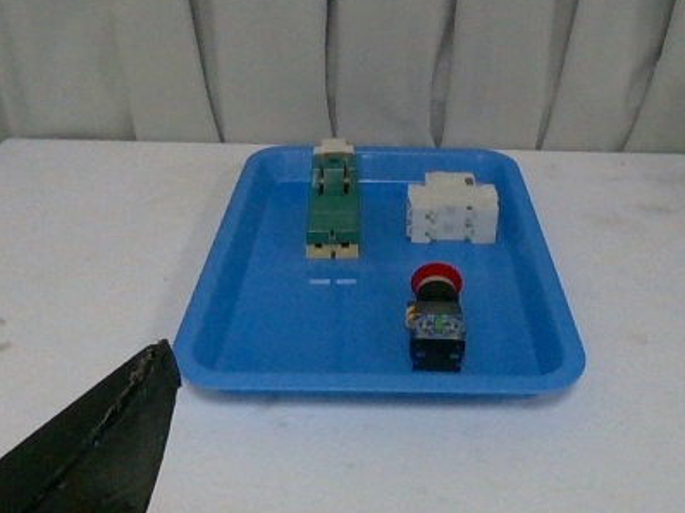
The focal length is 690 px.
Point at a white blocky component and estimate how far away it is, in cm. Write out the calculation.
Location: (450, 205)
Endpoints: (408, 206), (498, 208)
Apparent size = sqrt((498 - 408)**2 + (208 - 206)**2) = 90 px
Real size ~ 7.5 cm
Distance from the camera = focal length * real size / apparent size = 690 * 7.5 / 90 = 57.5 cm
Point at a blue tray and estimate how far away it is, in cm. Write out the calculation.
Location: (277, 321)
Endpoints: (203, 268), (554, 273)
Apparent size = sqrt((554 - 203)**2 + (273 - 268)**2) = 351 px
Real size ~ 25.9 cm
Distance from the camera = focal length * real size / apparent size = 690 * 25.9 / 351 = 50.9 cm
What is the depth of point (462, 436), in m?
0.42
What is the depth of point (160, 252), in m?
0.58
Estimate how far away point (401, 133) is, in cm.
73.3
